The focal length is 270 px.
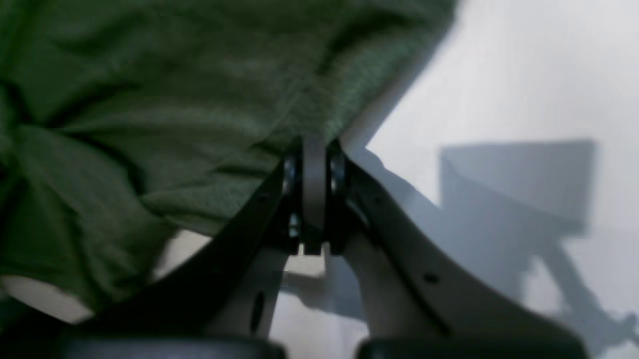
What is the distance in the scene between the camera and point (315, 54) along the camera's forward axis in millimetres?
112

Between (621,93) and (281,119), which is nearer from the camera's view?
(621,93)

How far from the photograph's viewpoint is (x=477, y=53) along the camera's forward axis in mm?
90

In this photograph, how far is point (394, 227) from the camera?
70 millimetres

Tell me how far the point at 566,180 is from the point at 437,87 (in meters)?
0.052

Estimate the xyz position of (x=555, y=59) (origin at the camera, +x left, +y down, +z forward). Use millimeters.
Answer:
(-72, -37, 82)

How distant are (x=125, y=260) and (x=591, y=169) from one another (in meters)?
0.230

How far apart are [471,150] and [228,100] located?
110mm

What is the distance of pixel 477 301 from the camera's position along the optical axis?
1.99 inches

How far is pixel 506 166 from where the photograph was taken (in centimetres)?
9.5

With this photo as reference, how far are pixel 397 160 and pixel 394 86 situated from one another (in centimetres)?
2.9

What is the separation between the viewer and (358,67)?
10.4cm

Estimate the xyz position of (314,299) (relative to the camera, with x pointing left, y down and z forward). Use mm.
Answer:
(3, 64, 147)

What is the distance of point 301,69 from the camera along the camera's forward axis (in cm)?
11.6

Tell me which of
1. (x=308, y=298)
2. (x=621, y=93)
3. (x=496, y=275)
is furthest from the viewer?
(x=308, y=298)

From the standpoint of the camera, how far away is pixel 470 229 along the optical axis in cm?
10.6
